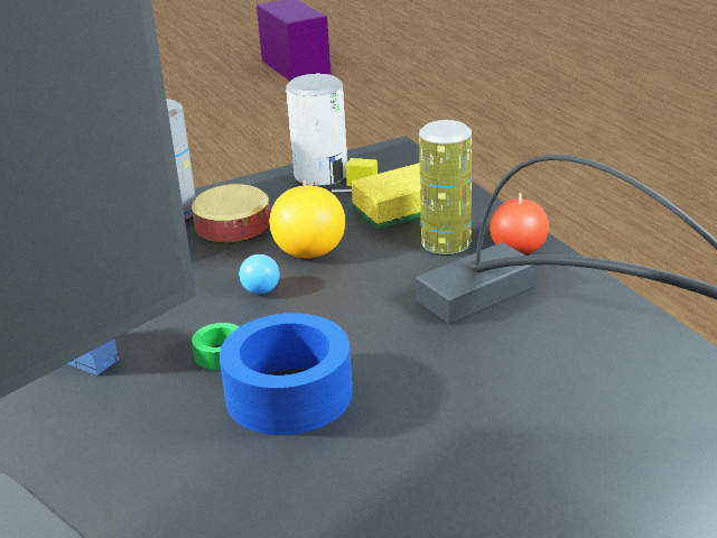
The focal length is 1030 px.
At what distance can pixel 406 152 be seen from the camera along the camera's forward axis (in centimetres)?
131.4

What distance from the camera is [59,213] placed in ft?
2.226

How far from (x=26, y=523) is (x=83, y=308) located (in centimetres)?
17.0

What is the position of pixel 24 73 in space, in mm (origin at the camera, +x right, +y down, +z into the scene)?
(-203, -119, 628)

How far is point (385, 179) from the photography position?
3.824ft

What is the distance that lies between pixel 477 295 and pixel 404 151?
1.277 feet

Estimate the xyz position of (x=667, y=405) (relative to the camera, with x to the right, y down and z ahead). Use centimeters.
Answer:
(25.6, 11.3, 84.9)

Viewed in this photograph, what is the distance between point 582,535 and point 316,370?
0.244 m

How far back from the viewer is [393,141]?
4.418 feet

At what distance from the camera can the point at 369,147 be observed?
1.335 m

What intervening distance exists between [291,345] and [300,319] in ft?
0.085

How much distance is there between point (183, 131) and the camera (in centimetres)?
113.2

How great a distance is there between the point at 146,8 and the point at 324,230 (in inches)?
16.16

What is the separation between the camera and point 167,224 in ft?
2.454

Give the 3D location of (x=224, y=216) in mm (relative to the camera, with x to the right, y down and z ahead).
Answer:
(-144, -56, 1109)

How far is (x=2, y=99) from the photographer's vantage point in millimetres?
623

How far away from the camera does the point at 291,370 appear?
3.012 feet
